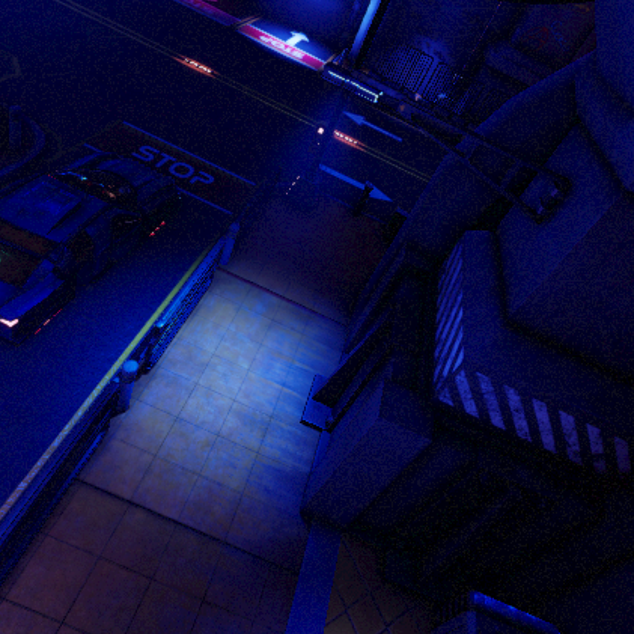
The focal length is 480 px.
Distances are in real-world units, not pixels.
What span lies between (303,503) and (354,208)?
28.6ft

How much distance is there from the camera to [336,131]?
18.1m

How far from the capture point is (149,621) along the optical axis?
6.39m

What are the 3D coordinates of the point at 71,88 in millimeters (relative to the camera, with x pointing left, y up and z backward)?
(7110, 6685, -13452)

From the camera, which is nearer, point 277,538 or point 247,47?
point 277,538

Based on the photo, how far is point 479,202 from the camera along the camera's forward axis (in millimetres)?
7823

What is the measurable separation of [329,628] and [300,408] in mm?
3227

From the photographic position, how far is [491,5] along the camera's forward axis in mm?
21398

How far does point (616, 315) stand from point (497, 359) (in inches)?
54.4

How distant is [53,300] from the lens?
767 cm

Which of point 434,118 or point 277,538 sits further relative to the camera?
point 277,538

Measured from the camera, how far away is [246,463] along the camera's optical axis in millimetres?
8051

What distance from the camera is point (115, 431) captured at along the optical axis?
300 inches

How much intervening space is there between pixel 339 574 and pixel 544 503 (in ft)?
10.2

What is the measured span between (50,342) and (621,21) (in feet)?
29.6

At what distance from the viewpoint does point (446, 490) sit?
681cm

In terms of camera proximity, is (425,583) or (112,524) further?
(425,583)

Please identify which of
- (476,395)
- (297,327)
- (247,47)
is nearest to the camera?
(476,395)

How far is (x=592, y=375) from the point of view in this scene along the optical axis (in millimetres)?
5833

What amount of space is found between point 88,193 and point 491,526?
27.3 feet

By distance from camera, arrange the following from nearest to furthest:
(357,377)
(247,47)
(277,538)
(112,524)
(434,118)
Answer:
(434,118), (112,524), (277,538), (357,377), (247,47)

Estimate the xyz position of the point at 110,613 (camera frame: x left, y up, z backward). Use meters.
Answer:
(2.40, -3.41, -6.30)

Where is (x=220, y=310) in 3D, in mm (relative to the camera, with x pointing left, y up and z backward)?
(1922, 187, -9854)
